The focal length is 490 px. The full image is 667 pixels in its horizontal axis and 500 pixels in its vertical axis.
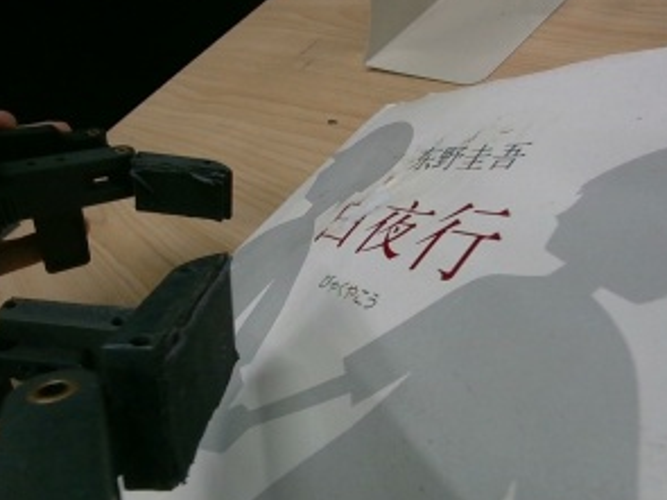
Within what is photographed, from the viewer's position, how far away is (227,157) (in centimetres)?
30.3

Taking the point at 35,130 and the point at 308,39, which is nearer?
the point at 35,130

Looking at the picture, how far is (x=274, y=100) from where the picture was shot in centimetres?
32.6

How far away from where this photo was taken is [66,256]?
7.91 inches

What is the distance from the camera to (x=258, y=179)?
0.27 m

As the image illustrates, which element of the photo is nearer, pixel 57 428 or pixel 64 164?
pixel 57 428

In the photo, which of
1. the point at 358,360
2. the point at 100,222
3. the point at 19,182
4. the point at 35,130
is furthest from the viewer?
the point at 100,222

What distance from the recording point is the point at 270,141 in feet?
0.96

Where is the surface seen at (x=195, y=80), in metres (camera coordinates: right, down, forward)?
(-0.117, -0.144, 0.418)

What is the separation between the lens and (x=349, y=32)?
0.34 m

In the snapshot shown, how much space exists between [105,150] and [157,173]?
0.080 ft

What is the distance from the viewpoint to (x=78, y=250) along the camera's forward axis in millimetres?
202

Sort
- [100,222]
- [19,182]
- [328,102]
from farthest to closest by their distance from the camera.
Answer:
[100,222] > [328,102] > [19,182]

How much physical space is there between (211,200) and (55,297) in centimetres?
14.4

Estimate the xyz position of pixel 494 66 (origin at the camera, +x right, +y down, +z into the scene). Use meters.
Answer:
(0.079, -0.090, 0.241)

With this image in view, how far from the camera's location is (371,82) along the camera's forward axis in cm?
28.6

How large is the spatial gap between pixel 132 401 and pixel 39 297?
0.874 ft

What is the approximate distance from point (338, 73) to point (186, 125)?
0.411 feet

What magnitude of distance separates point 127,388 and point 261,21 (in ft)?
1.45

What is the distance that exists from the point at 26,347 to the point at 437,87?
0.699ft

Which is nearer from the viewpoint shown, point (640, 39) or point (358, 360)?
point (358, 360)

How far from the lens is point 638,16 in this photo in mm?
219

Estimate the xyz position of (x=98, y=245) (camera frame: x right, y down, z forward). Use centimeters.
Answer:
(-14.3, -0.3, 30.0)
